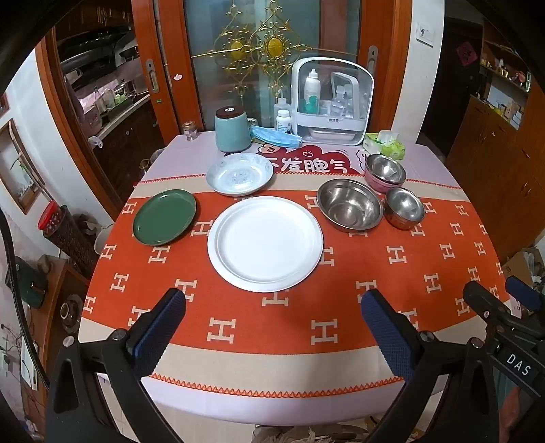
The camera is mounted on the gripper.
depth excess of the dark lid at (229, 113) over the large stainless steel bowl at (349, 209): 74mm
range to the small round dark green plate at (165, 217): 474mm
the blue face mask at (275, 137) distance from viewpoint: 637mm
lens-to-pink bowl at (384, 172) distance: 510mm
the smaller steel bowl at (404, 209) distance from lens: 436mm
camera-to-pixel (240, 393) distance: 254mm
